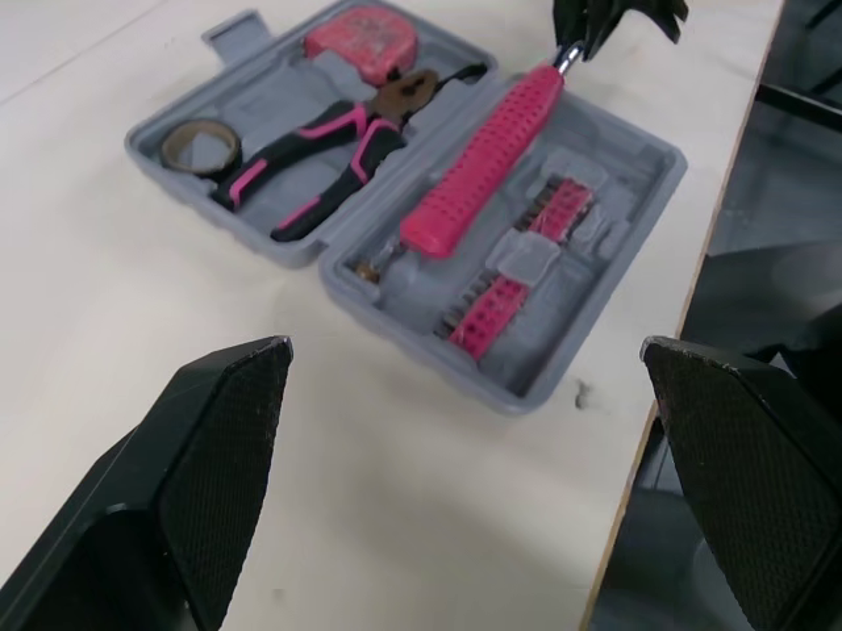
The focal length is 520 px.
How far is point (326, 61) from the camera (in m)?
0.318
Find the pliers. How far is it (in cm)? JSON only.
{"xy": [307, 142], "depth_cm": 28.0}
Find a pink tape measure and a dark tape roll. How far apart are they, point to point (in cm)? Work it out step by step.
Pink tape measure: pixel (361, 29), depth ≈ 32.8 cm
Dark tape roll: pixel (195, 142), depth ≈ 27.9 cm
Difference in the image plane ≈ 12.1 cm
Depth difference = 32.8 − 27.9 = 4.9 cm
Total distance = √(difference in the image plane² + depth difference²) = √(12.1² + 4.9²) = 13.1 cm
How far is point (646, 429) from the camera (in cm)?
23.6
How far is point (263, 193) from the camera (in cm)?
26.8
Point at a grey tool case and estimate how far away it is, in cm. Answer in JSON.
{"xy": [591, 264], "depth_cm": 26.9}
